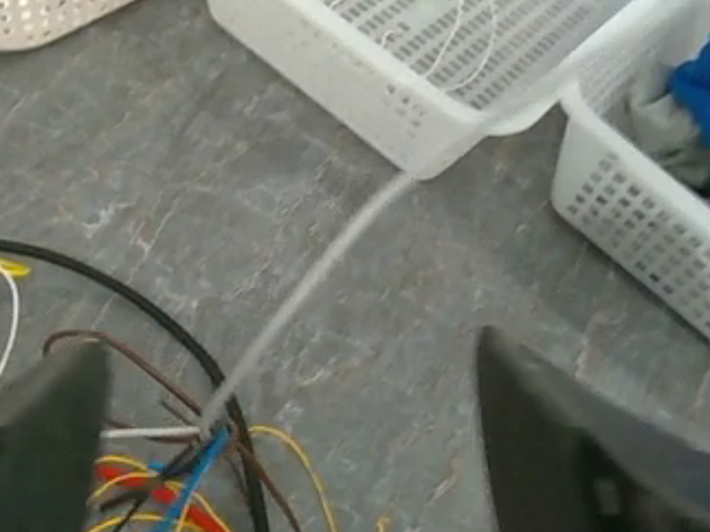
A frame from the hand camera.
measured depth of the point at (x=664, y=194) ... 44.8 cm.
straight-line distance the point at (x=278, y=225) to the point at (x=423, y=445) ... 15.2 cm.
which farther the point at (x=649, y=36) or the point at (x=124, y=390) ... The point at (x=649, y=36).
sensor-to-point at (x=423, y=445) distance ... 45.3 cm.
